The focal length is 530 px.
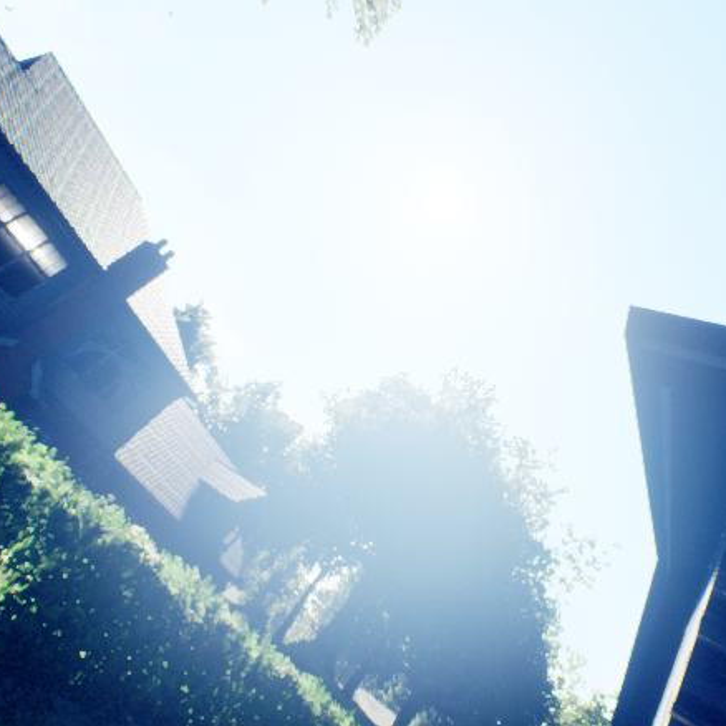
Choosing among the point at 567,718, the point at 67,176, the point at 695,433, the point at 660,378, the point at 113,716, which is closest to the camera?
the point at 660,378

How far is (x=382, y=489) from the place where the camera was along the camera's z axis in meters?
52.8

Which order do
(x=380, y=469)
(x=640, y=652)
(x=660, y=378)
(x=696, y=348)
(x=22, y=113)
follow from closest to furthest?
(x=696, y=348), (x=660, y=378), (x=640, y=652), (x=22, y=113), (x=380, y=469)

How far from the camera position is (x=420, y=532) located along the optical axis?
165 ft

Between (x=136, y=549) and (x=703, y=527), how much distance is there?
28.4 feet

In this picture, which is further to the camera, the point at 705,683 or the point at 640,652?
the point at 640,652

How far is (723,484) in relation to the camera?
3.26m

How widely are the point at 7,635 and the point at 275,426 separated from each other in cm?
6308

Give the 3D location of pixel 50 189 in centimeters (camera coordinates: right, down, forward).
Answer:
(-881, -494, 1580)

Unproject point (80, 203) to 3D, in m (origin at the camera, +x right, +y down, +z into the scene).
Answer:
(-8.77, -5.03, 17.34)

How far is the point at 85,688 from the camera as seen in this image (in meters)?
9.49

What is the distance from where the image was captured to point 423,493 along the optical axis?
43335mm

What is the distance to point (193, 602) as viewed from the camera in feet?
37.7

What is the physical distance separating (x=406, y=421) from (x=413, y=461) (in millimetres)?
3809

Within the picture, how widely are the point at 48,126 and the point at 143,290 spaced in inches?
224

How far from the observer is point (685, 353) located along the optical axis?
205cm

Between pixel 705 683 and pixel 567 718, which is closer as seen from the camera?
pixel 705 683

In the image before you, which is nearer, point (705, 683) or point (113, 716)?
point (705, 683)

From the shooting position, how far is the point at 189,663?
1150 centimetres

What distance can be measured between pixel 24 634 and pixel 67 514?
7.63 ft

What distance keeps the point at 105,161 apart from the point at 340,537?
132 feet

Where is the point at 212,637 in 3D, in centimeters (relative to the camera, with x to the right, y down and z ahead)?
(-319, 595, 1187)

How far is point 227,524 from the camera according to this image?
25320 mm
